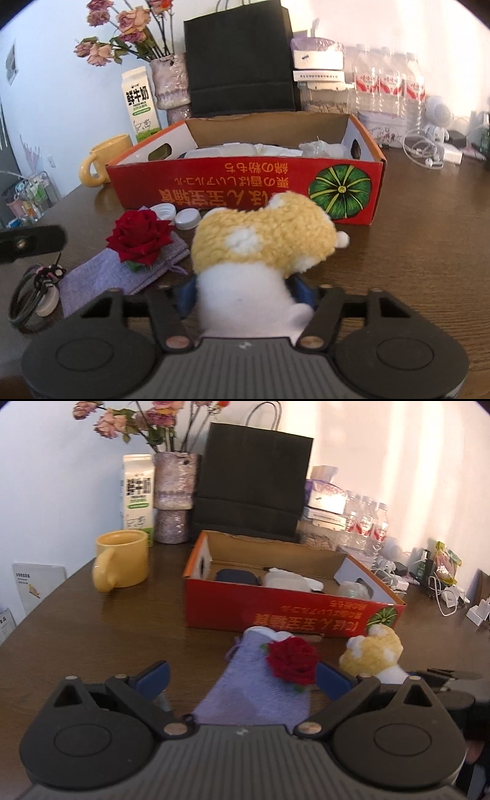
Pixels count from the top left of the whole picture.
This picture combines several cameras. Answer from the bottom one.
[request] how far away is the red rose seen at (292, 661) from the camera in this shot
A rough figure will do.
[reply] 0.21m.
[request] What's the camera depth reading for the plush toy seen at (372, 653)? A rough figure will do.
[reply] 0.21m.
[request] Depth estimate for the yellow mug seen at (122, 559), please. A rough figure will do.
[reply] 0.32m.
